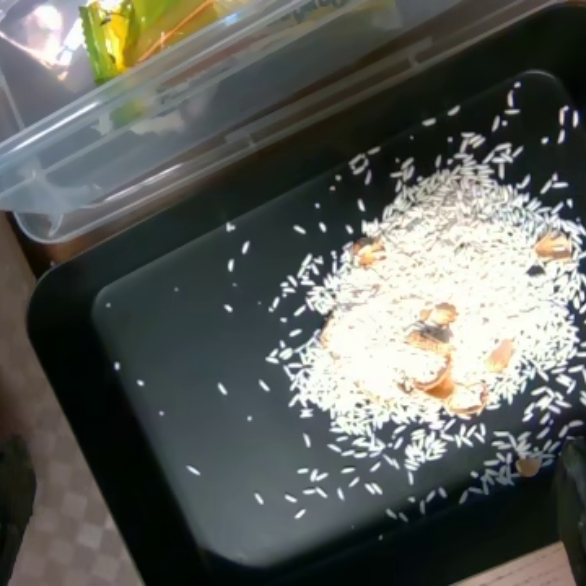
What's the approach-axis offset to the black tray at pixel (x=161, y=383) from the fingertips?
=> ~14.7 centimetres
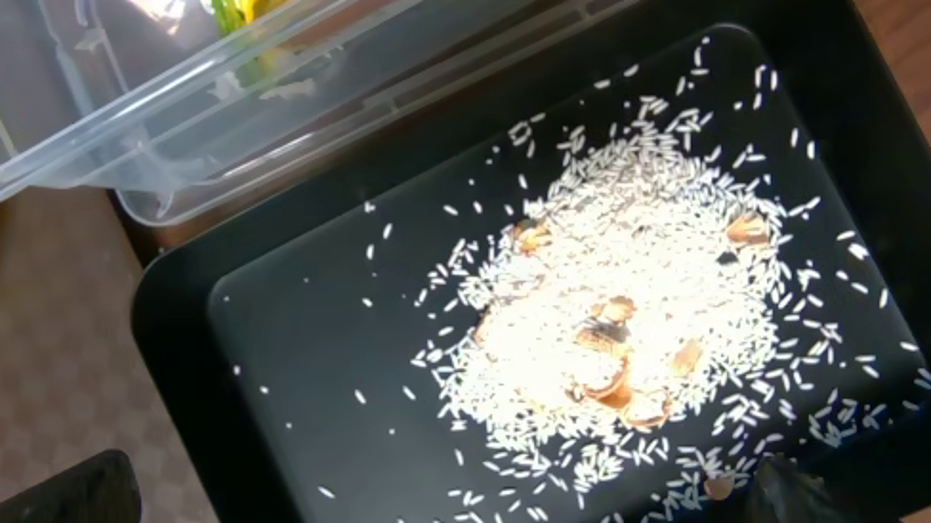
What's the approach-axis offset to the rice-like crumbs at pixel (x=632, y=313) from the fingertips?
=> ~14.4 centimetres
